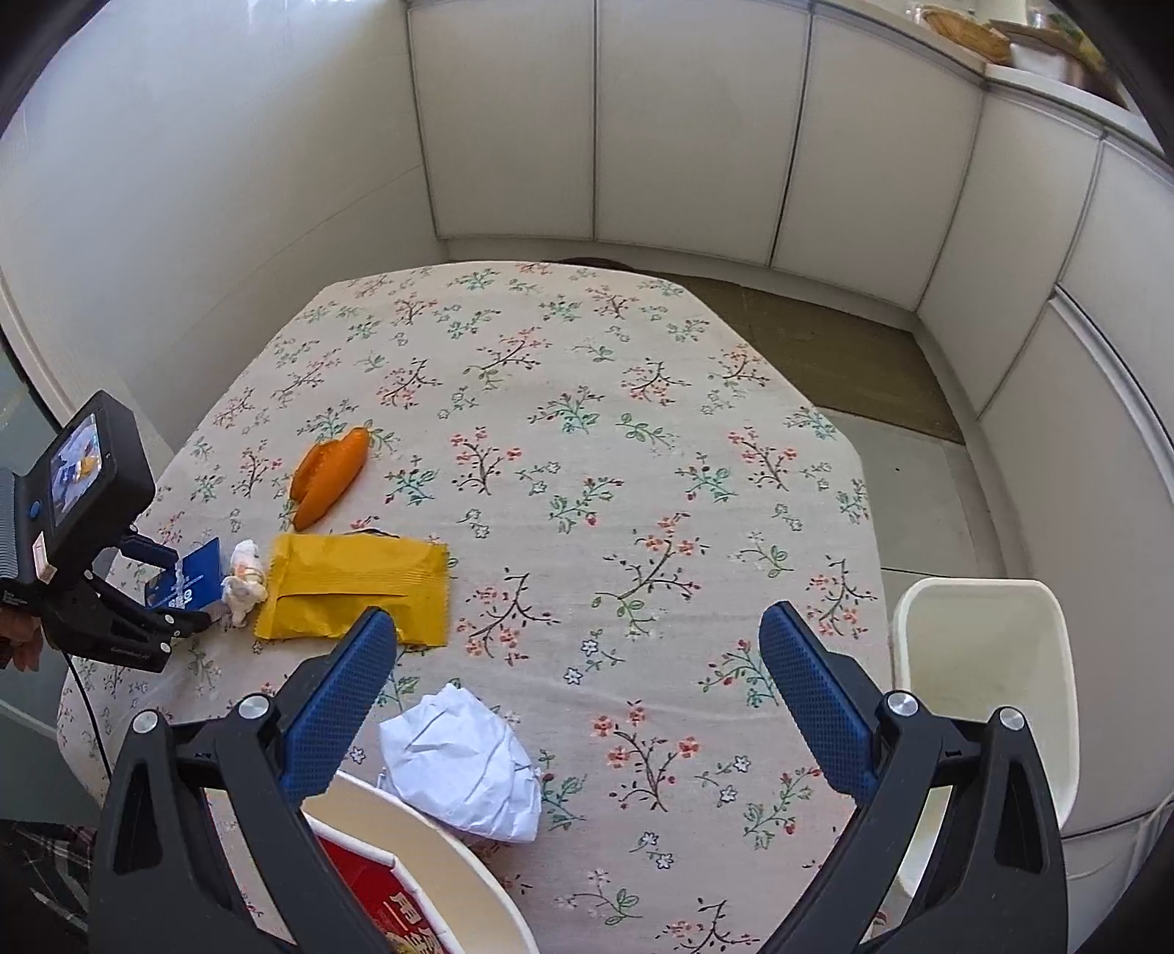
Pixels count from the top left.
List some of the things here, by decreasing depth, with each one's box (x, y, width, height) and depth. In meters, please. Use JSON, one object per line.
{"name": "brown floor mat", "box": [662, 274, 301, 169], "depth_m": 0.798}
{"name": "orange plastic object", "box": [290, 427, 80, 104], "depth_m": 0.279}
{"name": "yellow packet", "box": [255, 534, 194, 113], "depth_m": 0.230}
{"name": "small white figurine", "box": [222, 539, 46, 88], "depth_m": 0.216}
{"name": "crumpled white paper", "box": [377, 684, 164, 158], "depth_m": 0.147}

